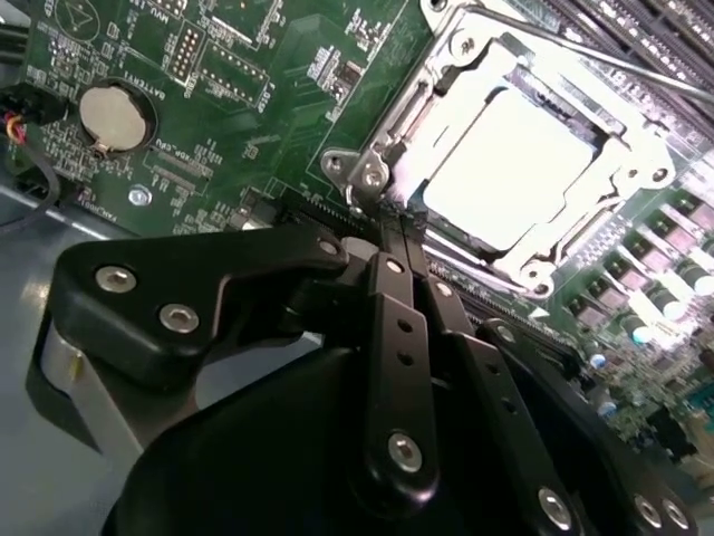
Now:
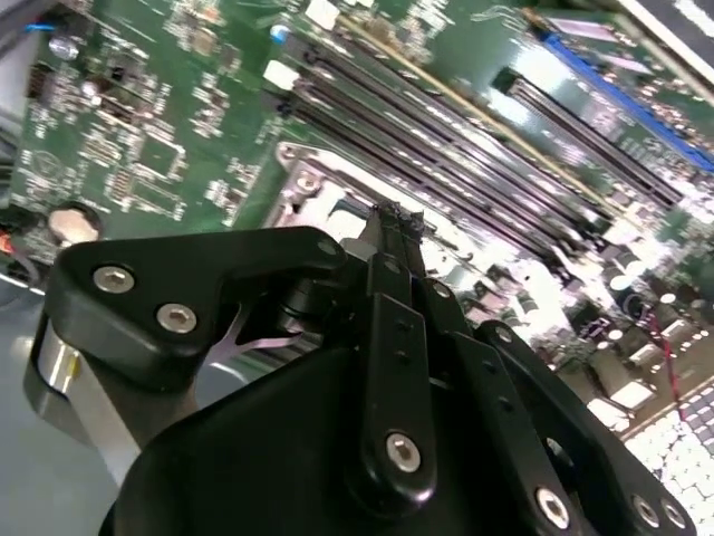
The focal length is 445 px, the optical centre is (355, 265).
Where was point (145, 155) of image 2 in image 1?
[225, 3]
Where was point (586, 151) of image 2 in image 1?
out of view
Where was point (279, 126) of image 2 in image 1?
out of view
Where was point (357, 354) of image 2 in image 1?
on the gripper
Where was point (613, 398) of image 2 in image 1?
out of view
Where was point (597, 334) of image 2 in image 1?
out of view
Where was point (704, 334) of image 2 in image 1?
out of view
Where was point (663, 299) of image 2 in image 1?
out of view
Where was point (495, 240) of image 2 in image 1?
[704, 149]
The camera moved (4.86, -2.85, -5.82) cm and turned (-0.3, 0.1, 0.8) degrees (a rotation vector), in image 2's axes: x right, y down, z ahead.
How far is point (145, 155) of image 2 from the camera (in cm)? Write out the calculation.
In image 1: (225, 3)
Lens distortion: small
Without the rotation = (225, 3) rotated by (0.3, -0.1, -0.8) degrees = (220, 2)
Parallax in y = 2 - 155 = -153 px
Pixels from centre = 2 - 265 = -263 px
Depth = (focal length · move down - pixels from centre · move ahead) / parallax = (445 · (-2.85) - (-263) · (-5.82)) / (-153) = (-1268.25 - 1530.66) / (-153) = -2798.91 / (-153) = 18.3 cm
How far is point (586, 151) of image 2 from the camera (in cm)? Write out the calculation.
In image 1: out of view, so can't triangulate
Depth ≈ 17.0 cm
